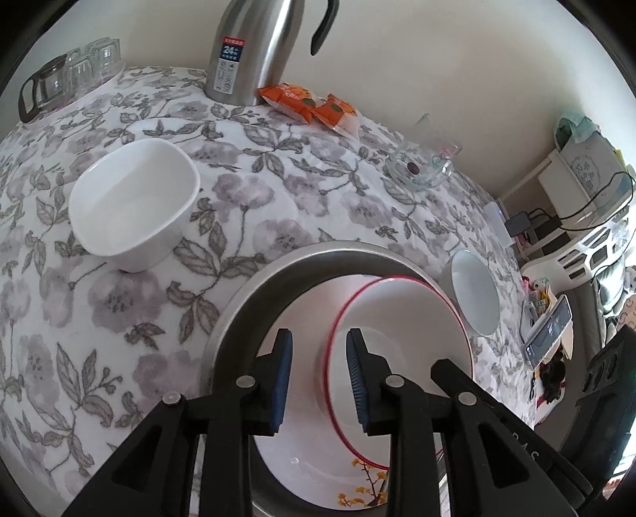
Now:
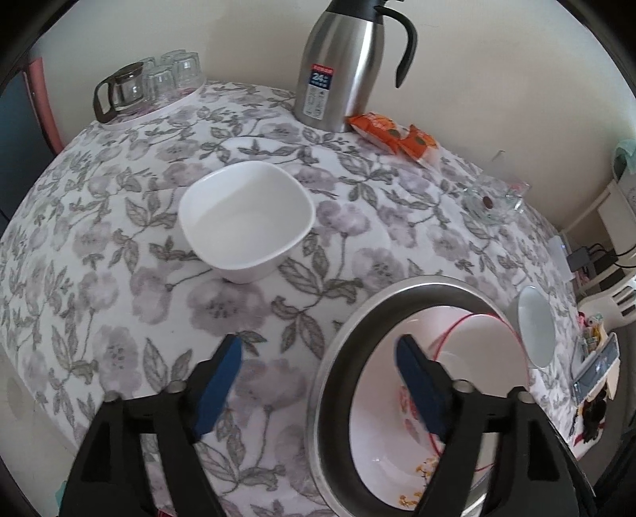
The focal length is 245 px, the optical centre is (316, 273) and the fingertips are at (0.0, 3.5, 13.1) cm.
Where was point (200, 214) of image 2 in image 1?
[92, 203]
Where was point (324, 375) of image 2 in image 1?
[212, 361]
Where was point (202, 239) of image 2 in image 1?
[92, 229]
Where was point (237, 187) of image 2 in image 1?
[130, 169]
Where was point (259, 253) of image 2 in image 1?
[140, 235]
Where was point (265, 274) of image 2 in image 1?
[160, 259]
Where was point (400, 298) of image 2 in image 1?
[298, 268]
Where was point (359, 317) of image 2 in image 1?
[249, 292]
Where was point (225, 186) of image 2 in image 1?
[117, 170]
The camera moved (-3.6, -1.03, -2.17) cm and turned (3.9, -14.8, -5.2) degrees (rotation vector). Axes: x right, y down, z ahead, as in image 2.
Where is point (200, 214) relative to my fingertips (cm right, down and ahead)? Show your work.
Match in image 1: (92, 203)
Lens distortion: too large to triangulate
Depth ≈ 21.2 cm
Right of the camera ≈ -11.3 cm
Down from the camera ≈ -5.7 cm
From the fingertips = (right, down, depth) - fingertips = (-11.3, -5.7, 21.2) - (0.0, 3.5, 13.1) = (-11.3, -9.2, 8.1) cm
Would the fingertips close on that exact spot? no
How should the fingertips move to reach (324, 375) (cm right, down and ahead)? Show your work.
Match in image 1: (212, 361)
Lens distortion: too large to triangulate
Depth ≈ 14.7 cm
Right of the camera ≈ 0.5 cm
Down from the camera ≈ 6.5 cm
From the fingertips = (right, down, depth) - fingertips = (0.5, 6.5, 14.7) - (0.0, 3.5, 13.1) = (0.5, 3.0, 1.6) cm
Would the fingertips close on that exact spot? no
